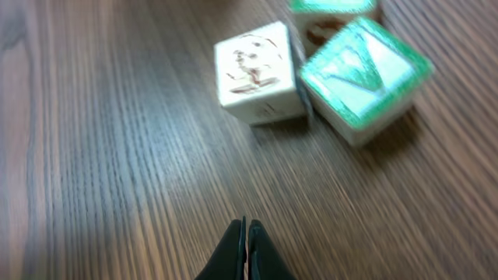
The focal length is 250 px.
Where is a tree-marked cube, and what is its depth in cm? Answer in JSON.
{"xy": [258, 89], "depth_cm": 9.4}
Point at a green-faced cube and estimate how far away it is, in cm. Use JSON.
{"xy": [363, 74], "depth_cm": 8.1}
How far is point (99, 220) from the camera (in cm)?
15.4
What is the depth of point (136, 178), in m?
0.149
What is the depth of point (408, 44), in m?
0.105
